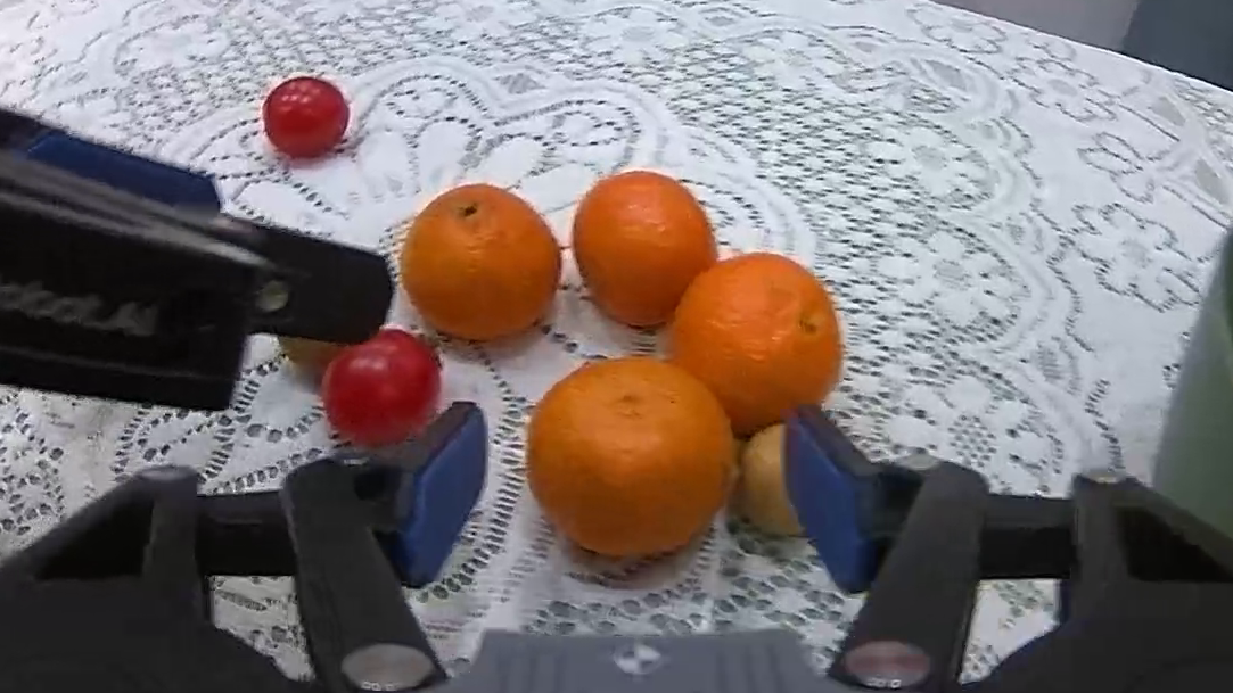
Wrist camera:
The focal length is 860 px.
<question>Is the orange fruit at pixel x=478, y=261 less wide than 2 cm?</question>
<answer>nope</answer>
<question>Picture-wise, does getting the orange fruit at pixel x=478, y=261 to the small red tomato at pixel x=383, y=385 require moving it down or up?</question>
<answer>down</answer>
